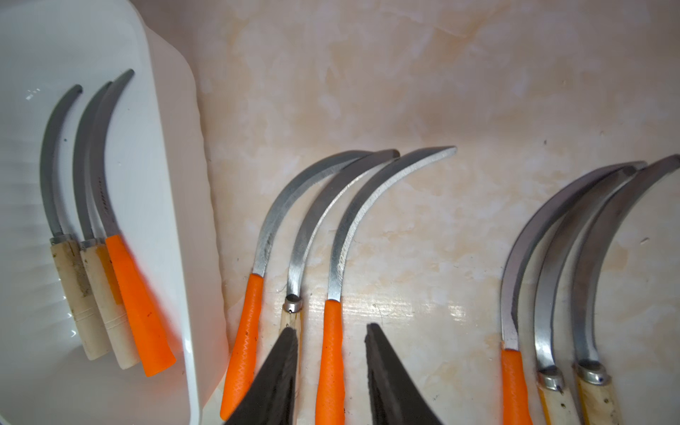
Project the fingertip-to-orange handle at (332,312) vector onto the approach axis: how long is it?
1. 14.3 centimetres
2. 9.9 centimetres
2
